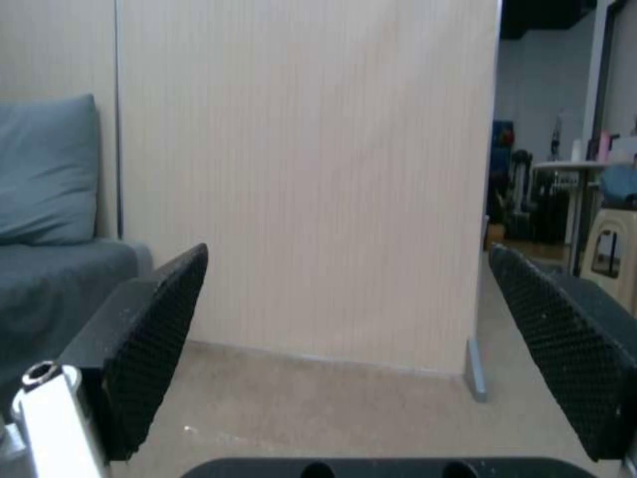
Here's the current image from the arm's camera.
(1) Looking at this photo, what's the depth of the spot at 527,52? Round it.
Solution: 456 cm.
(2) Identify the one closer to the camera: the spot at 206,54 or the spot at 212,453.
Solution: The spot at 212,453.
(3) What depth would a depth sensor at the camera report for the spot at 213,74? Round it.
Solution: 109 cm.
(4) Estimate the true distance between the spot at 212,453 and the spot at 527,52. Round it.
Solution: 551 cm.
